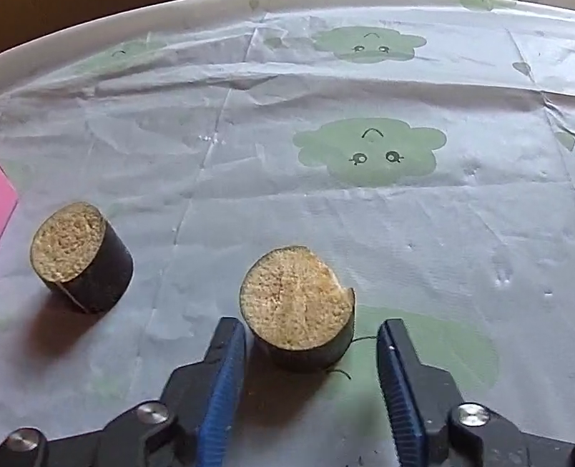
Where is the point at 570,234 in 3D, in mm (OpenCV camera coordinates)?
(112, 1, 149)

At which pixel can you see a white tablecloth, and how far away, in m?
[528, 217], 0.157 m

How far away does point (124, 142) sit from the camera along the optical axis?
0.216 m

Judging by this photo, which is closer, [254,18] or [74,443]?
[74,443]

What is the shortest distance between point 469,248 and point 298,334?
75mm

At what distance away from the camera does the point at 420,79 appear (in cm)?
21.6

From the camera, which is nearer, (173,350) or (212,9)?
(173,350)

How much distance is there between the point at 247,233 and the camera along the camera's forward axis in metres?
0.172

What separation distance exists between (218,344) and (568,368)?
4.37 inches

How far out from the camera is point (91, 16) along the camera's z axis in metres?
1.120

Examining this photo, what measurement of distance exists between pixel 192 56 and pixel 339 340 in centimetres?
20.7

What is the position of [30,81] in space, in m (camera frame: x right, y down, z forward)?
(-0.194, -0.111, 0.275)

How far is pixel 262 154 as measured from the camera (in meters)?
0.197

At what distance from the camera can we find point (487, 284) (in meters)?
0.143

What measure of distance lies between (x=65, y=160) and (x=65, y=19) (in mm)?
1251

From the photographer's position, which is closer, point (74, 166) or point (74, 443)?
point (74, 443)

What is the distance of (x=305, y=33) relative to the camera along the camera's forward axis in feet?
0.844

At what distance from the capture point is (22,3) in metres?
1.092
